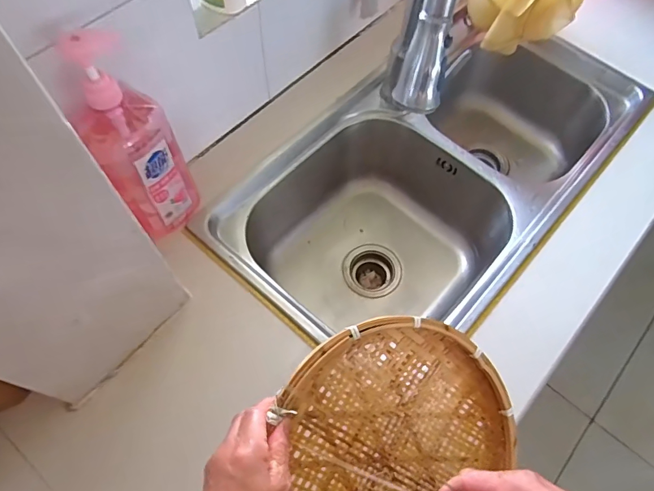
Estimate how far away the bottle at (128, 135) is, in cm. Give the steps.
Endpoints: (61, 36), (186, 223)
Real size ≈ 26.6 cm
Size in the image = √((186 - 61)² + (223 - 36)²) = 225 px
Focal length ≈ 440 px
Distance from the camera = focal length × real size / size in the image = 440 × 26.6 / 225 = 52.0 cm
